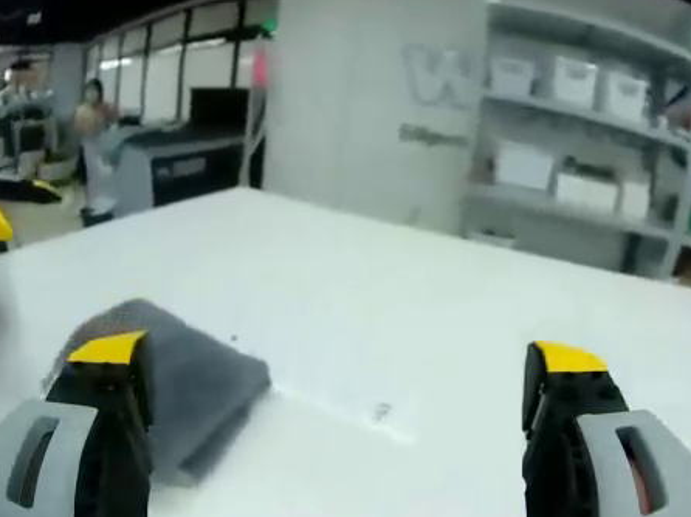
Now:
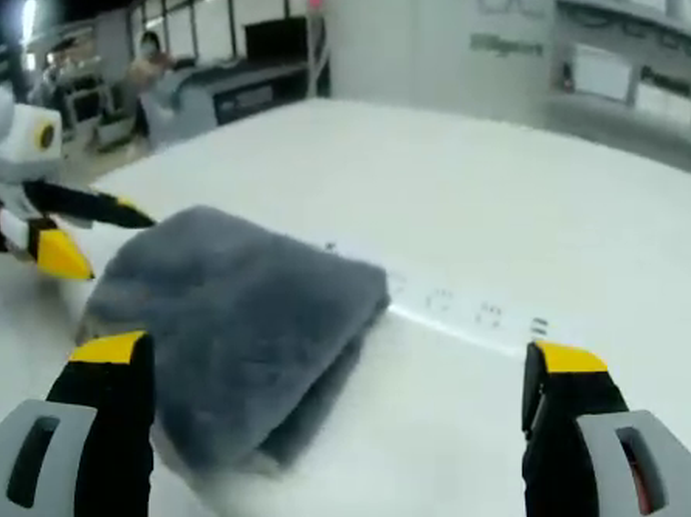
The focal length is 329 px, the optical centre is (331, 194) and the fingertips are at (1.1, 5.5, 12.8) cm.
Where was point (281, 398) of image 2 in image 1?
[192, 436]
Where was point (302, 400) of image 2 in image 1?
[208, 439]
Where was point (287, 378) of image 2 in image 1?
[196, 424]
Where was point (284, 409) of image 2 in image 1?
[194, 443]
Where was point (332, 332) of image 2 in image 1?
[229, 396]
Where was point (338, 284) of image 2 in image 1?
[233, 367]
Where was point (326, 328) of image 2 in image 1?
[224, 393]
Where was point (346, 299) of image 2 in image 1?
[238, 377]
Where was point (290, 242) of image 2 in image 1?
[200, 334]
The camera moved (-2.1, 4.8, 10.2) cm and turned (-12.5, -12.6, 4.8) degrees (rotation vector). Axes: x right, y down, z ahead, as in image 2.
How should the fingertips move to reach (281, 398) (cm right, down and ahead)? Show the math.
Same point in image 1: (192, 436)
Lens distortion: too large to triangulate
Depth: about 13.9 cm
Right of the camera: about -2.5 cm
Down from the camera: about 10.1 cm
Offset = (right, down, depth) - fingertips = (-2.5, 10.1, 13.9) - (1.1, 5.5, 12.8) = (-3.6, 4.6, 1.1) cm
Between the fingers? no
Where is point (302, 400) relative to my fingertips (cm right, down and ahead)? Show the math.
Same point in image 1: (208, 439)
Lens distortion: too large to triangulate
Depth: about 17.2 cm
Right of the camera: about -1.7 cm
Down from the camera: about 12.5 cm
Offset = (right, down, depth) - fingertips = (-1.7, 12.5, 17.2) - (1.1, 5.5, 12.8) = (-2.8, 7.0, 4.4) cm
Between the fingers? no
